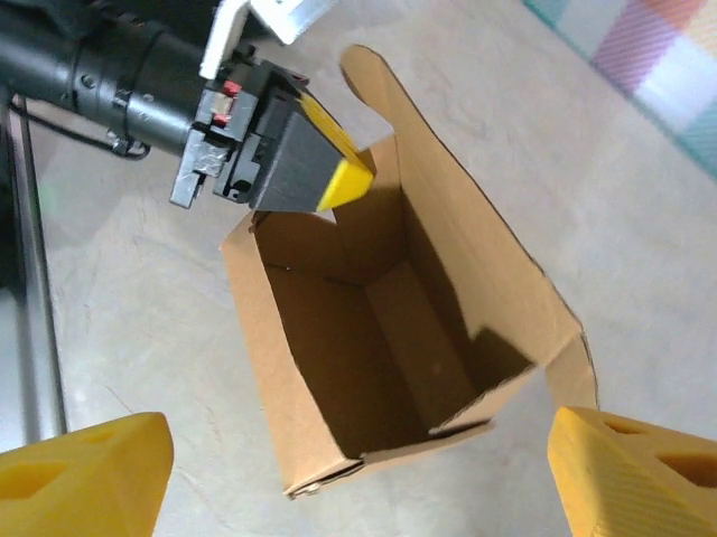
right shift needed to reach the cardboard at pixel 397,319? Return a boolean.
=> True
Teleop check — nudging the hand 40cm forward, would it still be short of the cardboard at pixel 397,319? Return a boolean.
=> False
